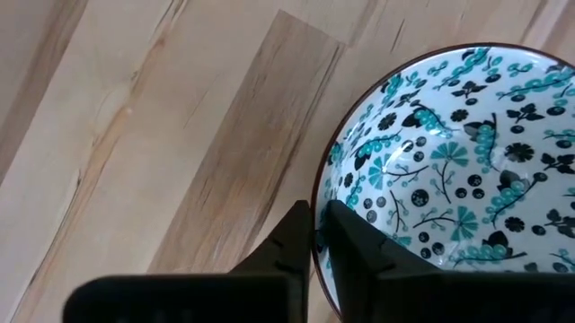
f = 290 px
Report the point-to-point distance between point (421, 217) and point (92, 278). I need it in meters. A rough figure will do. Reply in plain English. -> Taking depth into account, point (421, 217) and point (92, 278) are 0.17 m apart.
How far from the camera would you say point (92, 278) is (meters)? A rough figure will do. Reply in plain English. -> Relative to the camera, point (92, 278) sits at a depth of 0.15 m.
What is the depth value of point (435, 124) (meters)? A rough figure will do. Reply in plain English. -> The range from the camera to point (435, 124) is 0.14 m.
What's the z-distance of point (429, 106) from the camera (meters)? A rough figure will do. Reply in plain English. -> Along the camera's viewing axis, point (429, 106) is 0.13 m out.
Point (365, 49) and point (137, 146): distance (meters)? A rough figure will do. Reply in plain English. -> The real-world distance between point (365, 49) and point (137, 146) is approximately 0.13 m.
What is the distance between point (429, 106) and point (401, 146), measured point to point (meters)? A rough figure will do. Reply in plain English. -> In the real scene, point (429, 106) and point (401, 146) are separated by 0.02 m, point to point.
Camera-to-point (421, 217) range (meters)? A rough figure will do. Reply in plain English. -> The depth of point (421, 217) is 0.15 m.
